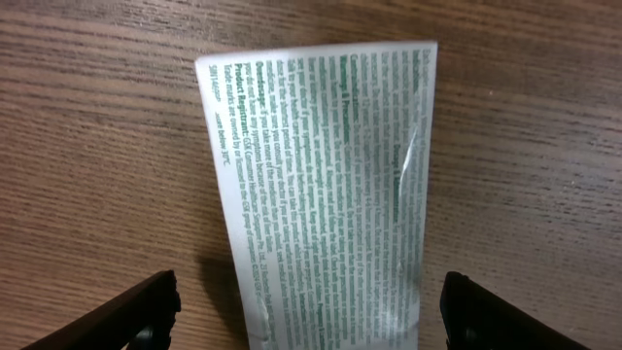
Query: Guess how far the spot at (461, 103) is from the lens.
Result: Approx. 9.6cm.
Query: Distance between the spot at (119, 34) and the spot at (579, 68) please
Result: Approx. 13.5cm.
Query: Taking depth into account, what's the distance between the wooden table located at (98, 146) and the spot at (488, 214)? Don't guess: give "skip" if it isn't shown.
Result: Approx. 13.0cm.
